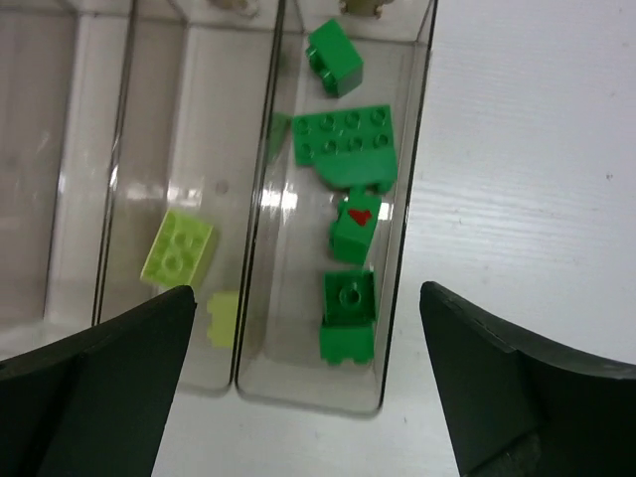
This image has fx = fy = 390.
Sweeping the green lego @ [334, 59] away from the yellow-green lego @ [224, 302] means moving it which way in the image, right or left?
1. right
2. left
1
Suppose a hand passes sideways just in front of the lens, blocking the yellow-green lego @ [224, 302] later than the green lego @ [334, 59]. From which side, left or right, did it enter?
1. right
2. left
1
